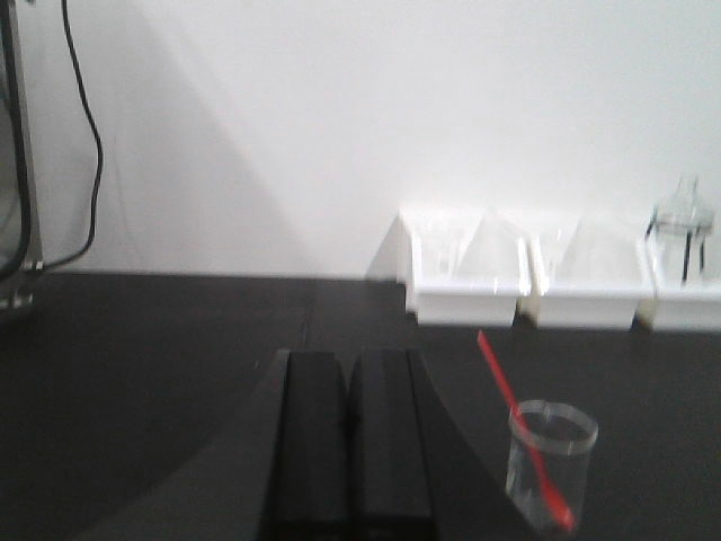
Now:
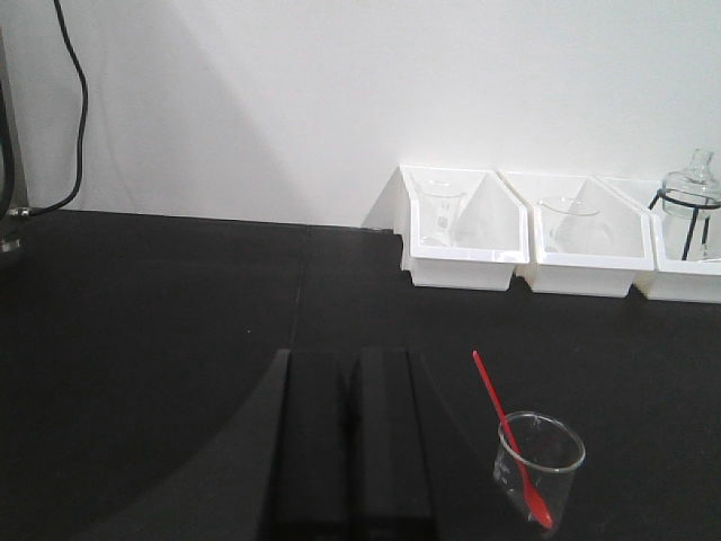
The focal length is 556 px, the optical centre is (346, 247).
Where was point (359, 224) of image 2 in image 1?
[363, 276]
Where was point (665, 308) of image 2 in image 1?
[670, 339]
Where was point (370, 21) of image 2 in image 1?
[365, 83]
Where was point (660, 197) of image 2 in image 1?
[654, 225]
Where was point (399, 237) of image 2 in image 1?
[402, 285]
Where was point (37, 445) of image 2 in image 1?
[44, 464]
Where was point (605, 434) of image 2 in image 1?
[620, 444]
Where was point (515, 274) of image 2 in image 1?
[518, 310]
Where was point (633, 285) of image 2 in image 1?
[637, 318]
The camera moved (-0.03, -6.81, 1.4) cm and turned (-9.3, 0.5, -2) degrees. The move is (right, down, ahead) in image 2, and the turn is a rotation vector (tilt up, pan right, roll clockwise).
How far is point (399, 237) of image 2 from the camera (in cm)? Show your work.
Same point in image 1: (402, 285)
Lens distortion: small
Corrected for the turn = (402, 285) rotated by (9.3, -0.5, 2) degrees = (397, 196)
Parallax in y = 196 - 237 = -41 px
Pixels from centre = 196 - 247 = -51 px
Depth = (focal length × move down - pixels from centre × move ahead) / parallax = (556 × (-6.81) - (-51) × 1.4) / (-41) = (-3786.36 - (-71.4)) / (-41) = -3714.96 / (-41) = 90.6 cm
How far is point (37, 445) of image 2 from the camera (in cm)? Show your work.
Same point in image 1: (44, 464)
Lens distortion: small
Corrected for the turn = (44, 464) rotated by (9.3, -0.5, 2) degrees = (46, 356)
Parallax in y = 356 - 445 = -89 px
Pixels from centre = 356 - 247 = 109 px
Depth = (focal length × move down - pixels from centre × move ahead) / parallax = (556 × (-6.81) - 109 × 1.4) / (-89) = (-3786.36 - 152.6) / (-89) = -3938.96 / (-89) = 44.3 cm
